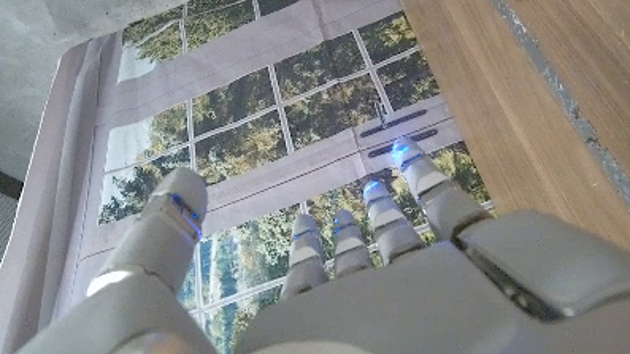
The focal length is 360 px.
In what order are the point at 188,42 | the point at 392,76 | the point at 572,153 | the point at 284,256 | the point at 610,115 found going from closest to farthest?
1. the point at 610,115
2. the point at 572,153
3. the point at 284,256
4. the point at 392,76
5. the point at 188,42

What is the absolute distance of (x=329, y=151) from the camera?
2.126ft

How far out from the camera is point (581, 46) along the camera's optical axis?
0.254m

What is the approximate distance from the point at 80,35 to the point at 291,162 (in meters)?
0.833

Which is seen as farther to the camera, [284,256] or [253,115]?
[253,115]

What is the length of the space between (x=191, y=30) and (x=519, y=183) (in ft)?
2.780

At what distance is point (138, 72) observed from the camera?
0.926m

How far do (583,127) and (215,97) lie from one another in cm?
69.2

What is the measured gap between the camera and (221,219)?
642mm

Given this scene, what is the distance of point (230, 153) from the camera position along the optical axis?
0.711 meters

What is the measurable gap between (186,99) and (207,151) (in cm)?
16.3

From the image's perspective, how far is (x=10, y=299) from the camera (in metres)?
0.649

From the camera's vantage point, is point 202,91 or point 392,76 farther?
point 202,91

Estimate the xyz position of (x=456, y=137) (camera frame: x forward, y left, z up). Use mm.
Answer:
(593, -243, 62)

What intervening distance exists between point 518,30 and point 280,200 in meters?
0.424

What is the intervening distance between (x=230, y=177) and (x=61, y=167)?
1.325 ft

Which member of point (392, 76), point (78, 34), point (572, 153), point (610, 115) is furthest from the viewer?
point (78, 34)

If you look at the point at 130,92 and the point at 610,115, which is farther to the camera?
the point at 130,92

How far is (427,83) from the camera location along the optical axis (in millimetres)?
660

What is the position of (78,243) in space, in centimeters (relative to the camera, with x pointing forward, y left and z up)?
(69.7, 44.0, -11.7)

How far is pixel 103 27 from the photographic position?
108.1 cm

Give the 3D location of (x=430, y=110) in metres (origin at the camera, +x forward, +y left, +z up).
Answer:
(0.630, -0.210, 0.109)

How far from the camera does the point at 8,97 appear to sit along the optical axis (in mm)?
1196
